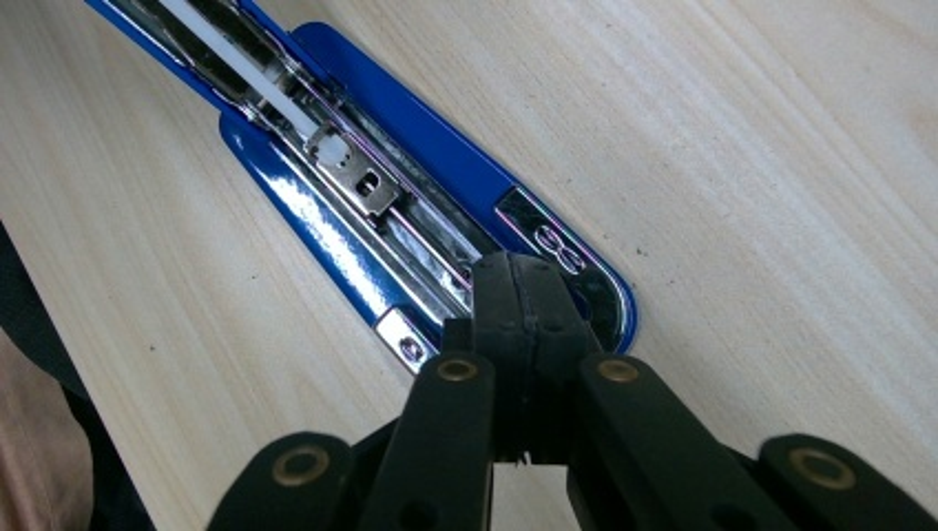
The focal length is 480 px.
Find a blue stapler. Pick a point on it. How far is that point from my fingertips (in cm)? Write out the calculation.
Where the fingertips would meet: pixel (506, 293), depth: about 11.2 cm
Blue stapler: pixel (399, 202), depth: about 13.0 cm
Forward = object depth - fingertip depth = 13.0 - 11.2 = 1.8 cm
Right of the fingertips: about -2.8 cm
Down from the fingertips: about -2.4 cm
Total distance = sqrt(forward^2 + right^2 + down^2) = sqrt(1.8^2 + (-2.8)^2 + (-2.4)^2) = 4.1 cm
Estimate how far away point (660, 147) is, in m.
0.132
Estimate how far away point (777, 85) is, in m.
0.129
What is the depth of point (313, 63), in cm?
13.1
